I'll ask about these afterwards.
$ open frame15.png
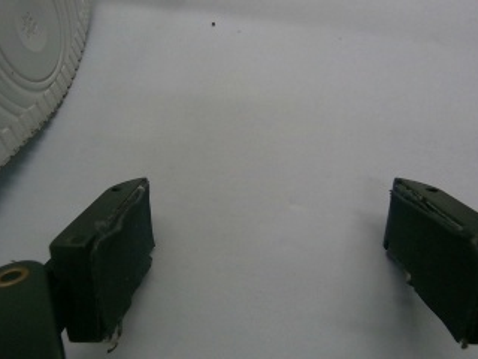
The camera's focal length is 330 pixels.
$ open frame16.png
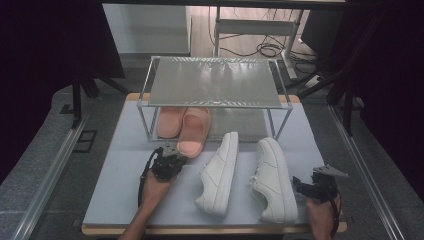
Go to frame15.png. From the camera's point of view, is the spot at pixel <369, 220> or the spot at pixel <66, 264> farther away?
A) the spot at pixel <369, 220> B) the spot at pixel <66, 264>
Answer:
A
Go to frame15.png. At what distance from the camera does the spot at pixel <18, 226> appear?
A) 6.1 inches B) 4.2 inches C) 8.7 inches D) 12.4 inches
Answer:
B
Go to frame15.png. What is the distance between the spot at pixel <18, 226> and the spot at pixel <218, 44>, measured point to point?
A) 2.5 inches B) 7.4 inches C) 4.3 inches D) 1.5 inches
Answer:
C
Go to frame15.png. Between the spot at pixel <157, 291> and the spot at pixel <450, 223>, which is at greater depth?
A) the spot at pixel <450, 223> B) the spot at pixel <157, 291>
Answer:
B
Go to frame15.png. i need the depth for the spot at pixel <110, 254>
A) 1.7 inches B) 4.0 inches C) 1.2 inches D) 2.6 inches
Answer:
D
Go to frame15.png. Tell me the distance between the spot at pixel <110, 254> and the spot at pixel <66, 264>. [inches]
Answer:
0.3 inches
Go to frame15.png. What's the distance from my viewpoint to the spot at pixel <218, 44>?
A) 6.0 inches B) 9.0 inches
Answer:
A
